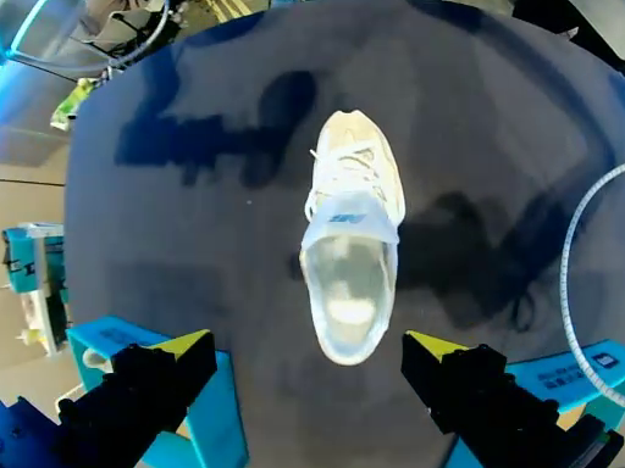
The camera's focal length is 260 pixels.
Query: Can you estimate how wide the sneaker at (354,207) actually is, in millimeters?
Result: I'd put it at 67 mm.
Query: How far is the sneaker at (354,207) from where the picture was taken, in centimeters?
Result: Close to 19.8 cm.
